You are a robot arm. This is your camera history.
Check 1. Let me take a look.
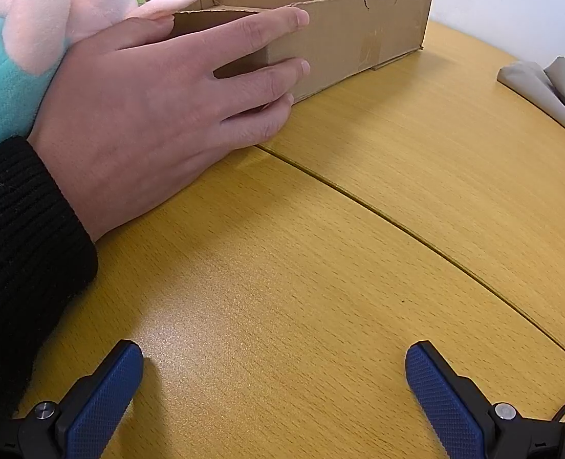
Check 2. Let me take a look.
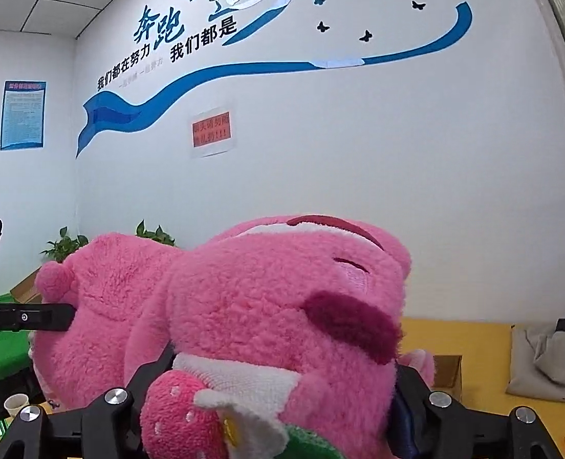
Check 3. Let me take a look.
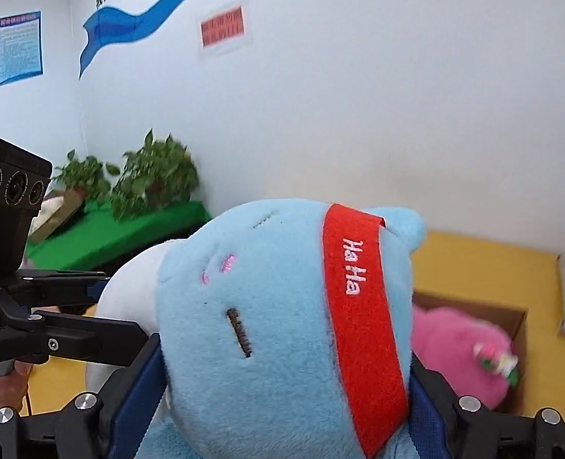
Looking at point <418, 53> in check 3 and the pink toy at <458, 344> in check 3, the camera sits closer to the pink toy at <458, 344> in check 3.
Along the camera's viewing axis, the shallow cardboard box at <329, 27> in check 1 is 185 millimetres out.
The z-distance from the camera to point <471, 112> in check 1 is 249 millimetres.
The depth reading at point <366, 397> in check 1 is 100 millimetres.
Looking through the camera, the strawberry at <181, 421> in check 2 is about 58 millimetres away.
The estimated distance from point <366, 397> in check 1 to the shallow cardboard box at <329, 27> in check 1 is 220 millimetres.
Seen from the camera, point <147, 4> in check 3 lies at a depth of 1207 millimetres.
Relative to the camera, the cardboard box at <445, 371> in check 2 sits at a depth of 560 millimetres.
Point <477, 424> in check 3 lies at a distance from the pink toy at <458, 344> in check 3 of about 302 millimetres.
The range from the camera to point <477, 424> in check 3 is 60 millimetres.
